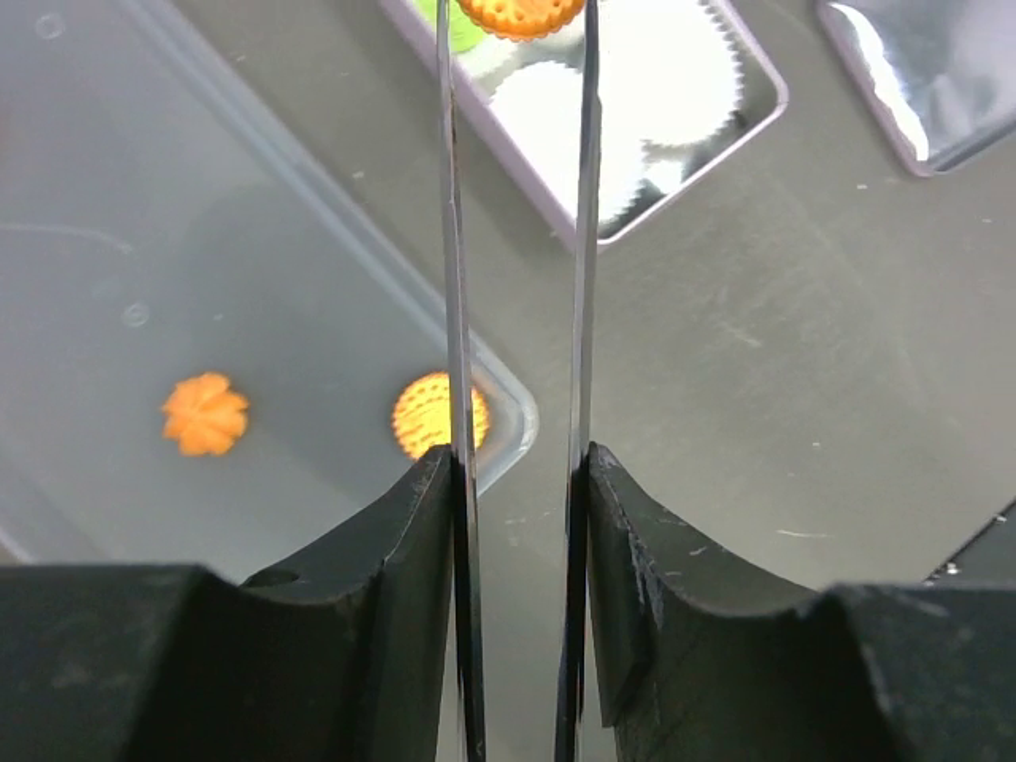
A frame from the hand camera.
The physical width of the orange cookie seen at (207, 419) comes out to 4.0 cm.
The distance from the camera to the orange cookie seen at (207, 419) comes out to 31.2 cm.
